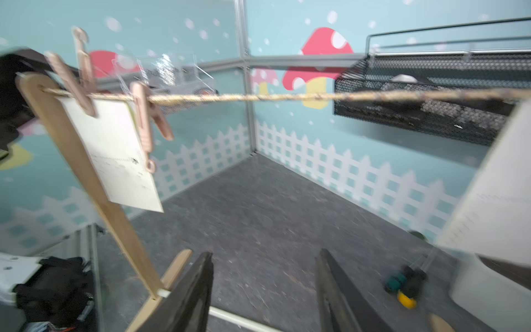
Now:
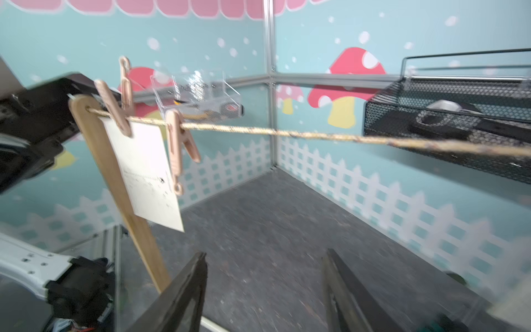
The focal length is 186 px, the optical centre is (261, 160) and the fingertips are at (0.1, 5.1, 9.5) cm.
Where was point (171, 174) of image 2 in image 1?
[143, 152]
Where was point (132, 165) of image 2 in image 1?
[100, 148]
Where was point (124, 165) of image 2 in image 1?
[91, 149]
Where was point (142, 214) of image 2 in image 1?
[117, 200]
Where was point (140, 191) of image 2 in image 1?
[112, 175]
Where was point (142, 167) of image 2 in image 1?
[111, 149]
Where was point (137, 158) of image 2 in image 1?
[105, 140]
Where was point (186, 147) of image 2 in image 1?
[156, 123]
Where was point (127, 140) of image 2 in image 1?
[92, 121]
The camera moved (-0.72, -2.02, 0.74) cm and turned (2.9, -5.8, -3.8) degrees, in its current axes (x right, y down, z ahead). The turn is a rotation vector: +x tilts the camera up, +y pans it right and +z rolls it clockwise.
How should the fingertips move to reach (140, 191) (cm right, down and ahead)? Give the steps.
In image 1: (112, 175)
Lens distortion: small, but non-square pixels can throw off triangulation
Depth by eye ≈ 26.9 cm
Right of the camera ≈ -17.6 cm
Down from the camera ≈ 4.1 cm
Offset = (right, down, depth) - fingertips = (-17.6, 4.1, 26.9) - (0.1, 5.1, 9.5) = (-17.7, -1.0, 17.4) cm
Would the fingertips close on that exact spot? no
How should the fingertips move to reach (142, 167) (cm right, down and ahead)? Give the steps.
In image 1: (111, 149)
Lens distortion: small, but non-square pixels can throw off triangulation
Depth by eye ≈ 24.7 cm
Right of the camera = (x - centre x) × depth / focal length = (142 - 261) × 24.7 / 186 = -15.8 cm
Down from the camera = (y - centre y) × depth / focal length = (167 - 160) × 24.7 / 186 = 0.9 cm
Offset = (right, down, depth) - fingertips = (-15.8, 0.9, 24.7) - (0.1, 5.1, 9.5) = (-15.9, -4.2, 15.2) cm
Would the fingertips close on that exact spot? no
